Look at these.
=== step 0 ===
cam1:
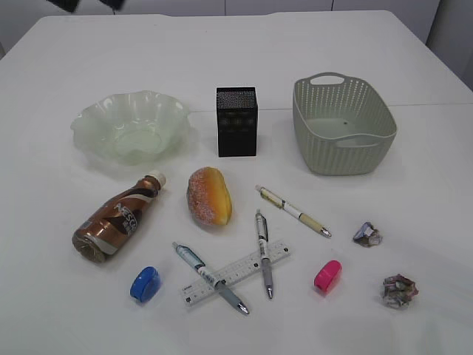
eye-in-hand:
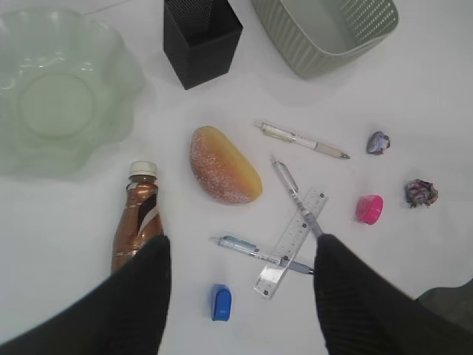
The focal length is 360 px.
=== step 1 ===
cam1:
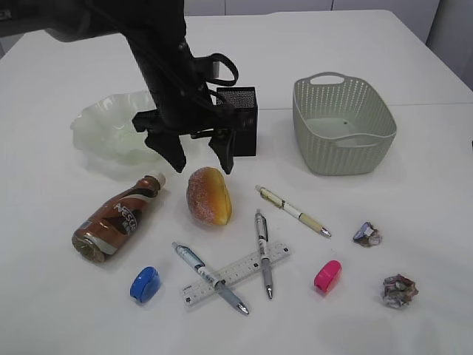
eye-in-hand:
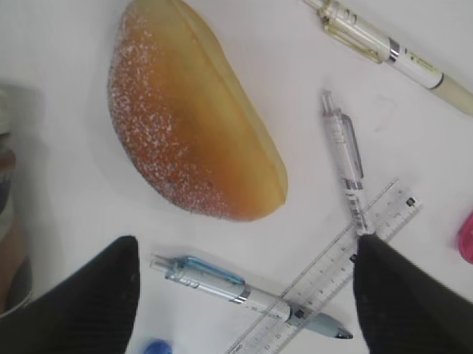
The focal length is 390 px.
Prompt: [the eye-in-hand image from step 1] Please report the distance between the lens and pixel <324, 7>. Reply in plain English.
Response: Close to 20.5 cm.

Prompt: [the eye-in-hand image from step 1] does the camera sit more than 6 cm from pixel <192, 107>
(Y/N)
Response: Y

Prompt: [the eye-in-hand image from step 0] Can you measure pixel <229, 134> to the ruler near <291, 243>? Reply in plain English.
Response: My estimate is 17.1 cm.

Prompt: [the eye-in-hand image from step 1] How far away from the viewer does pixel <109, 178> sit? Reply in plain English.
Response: Estimated at 21.6 cm.

